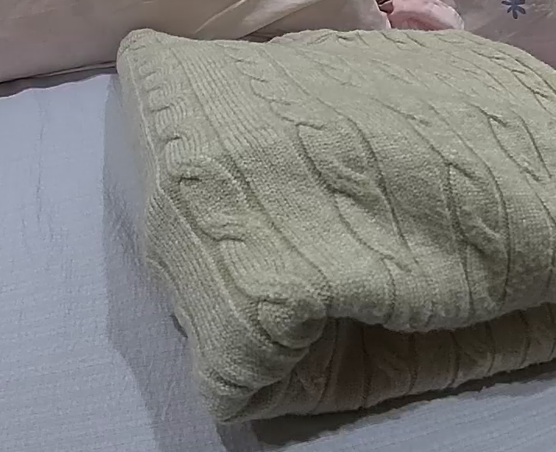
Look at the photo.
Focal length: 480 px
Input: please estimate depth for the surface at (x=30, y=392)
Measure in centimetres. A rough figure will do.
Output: 10
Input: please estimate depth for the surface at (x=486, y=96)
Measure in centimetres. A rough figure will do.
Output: 15
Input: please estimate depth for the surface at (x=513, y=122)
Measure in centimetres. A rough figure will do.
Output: 13
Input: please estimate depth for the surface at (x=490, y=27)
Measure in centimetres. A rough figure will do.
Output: 37
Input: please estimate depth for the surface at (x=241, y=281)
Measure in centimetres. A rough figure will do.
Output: 9
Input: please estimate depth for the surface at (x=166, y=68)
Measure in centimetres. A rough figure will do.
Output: 16
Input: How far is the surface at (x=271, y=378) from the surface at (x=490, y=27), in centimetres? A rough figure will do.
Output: 40
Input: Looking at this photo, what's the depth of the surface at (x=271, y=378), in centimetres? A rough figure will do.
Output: 9
